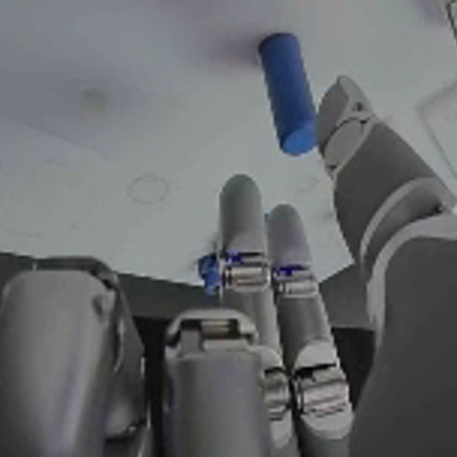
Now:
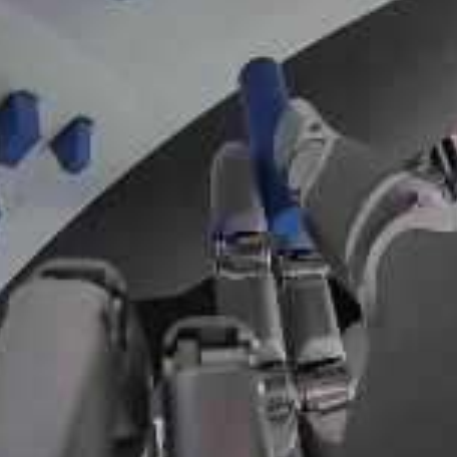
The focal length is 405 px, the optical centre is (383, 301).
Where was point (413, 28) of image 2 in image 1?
out of view
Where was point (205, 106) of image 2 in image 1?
out of view
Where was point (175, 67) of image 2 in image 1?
out of view
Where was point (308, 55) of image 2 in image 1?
out of view
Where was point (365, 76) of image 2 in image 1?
out of view
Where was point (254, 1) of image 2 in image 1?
out of view
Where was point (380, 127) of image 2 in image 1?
out of view
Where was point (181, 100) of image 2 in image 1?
out of view
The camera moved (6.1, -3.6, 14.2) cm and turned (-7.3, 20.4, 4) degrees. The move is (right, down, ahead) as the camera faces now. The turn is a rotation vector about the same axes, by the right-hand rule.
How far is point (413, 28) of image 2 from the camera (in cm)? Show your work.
In image 1: out of view, so can't triangulate
Depth by eye ≈ 28.9 cm
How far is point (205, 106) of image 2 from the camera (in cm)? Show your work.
In image 1: out of view, so can't triangulate
Depth by eye ≈ 23.7 cm
